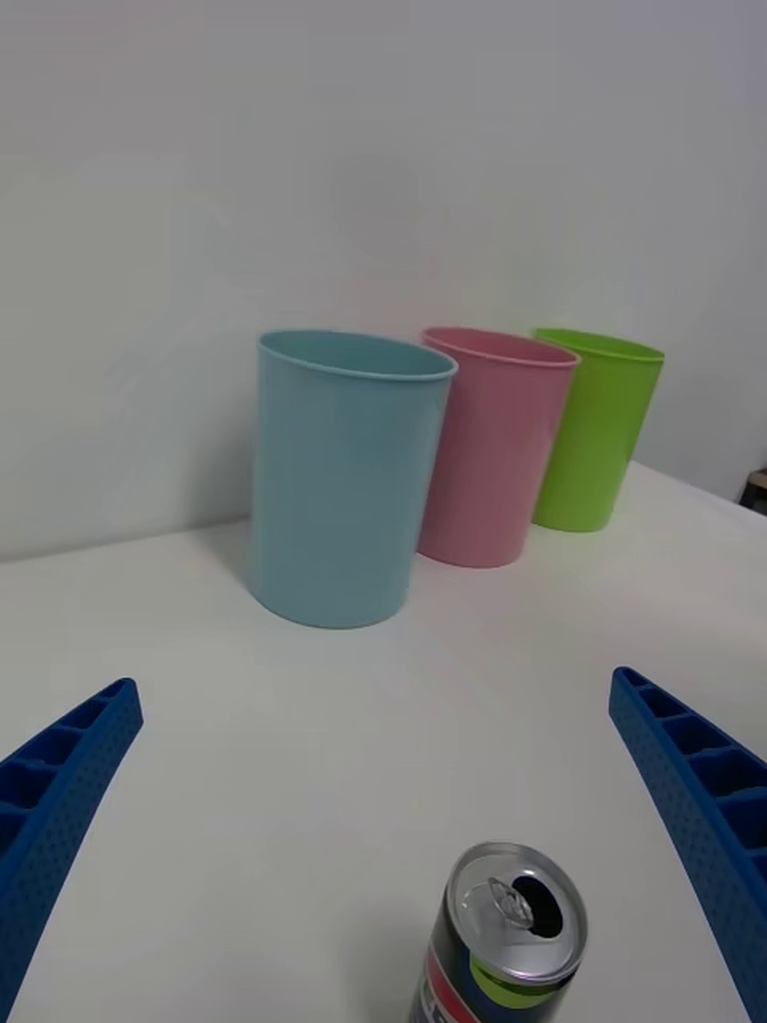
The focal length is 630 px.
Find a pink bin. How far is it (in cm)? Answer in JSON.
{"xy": [504, 409], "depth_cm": 59.4}
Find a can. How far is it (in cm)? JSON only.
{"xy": [502, 932], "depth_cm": 22.1}
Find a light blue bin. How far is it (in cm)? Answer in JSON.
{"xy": [344, 453], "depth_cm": 46.9}
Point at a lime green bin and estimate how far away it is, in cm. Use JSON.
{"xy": [606, 409], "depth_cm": 71.0}
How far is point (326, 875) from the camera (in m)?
0.33
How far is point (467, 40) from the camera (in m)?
0.60
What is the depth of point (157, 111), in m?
0.48
